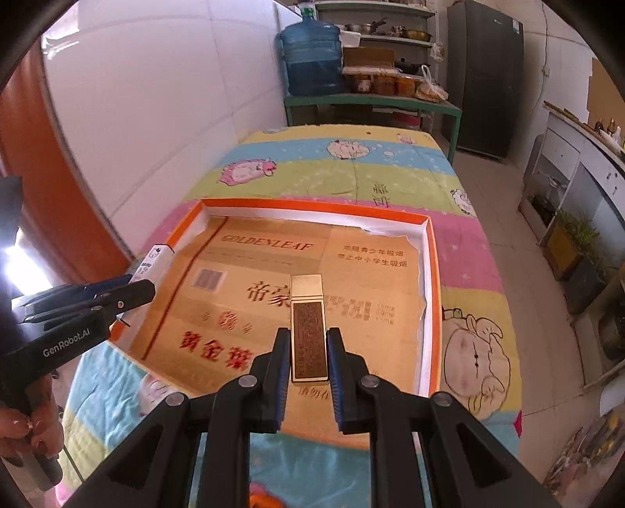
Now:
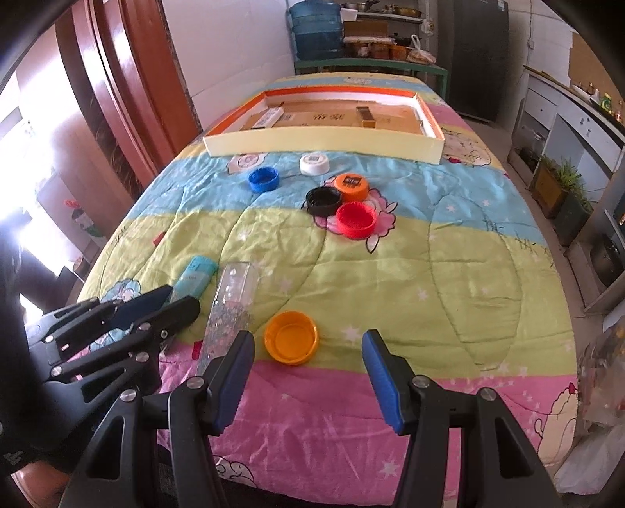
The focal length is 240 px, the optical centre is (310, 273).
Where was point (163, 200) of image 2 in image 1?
[92, 409]
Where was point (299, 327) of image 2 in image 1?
out of view
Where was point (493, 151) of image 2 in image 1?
[503, 198]
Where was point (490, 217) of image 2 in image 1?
out of view
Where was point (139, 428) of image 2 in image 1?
on the gripper
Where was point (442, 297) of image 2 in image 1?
out of view
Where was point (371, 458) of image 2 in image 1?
out of view
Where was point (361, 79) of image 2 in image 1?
[354, 144]
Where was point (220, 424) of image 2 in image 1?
on the gripper
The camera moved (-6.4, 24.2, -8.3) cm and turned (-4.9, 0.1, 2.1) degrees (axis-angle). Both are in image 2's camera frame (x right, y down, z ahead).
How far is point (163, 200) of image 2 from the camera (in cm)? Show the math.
Same point in image 1: (92, 409)
Lens distortion: too large to triangulate
Depth by eye ≈ 24.6 cm
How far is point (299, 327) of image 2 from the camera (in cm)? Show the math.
Same point in image 1: out of view, so can't triangulate
Depth by eye ≈ 13.8 cm
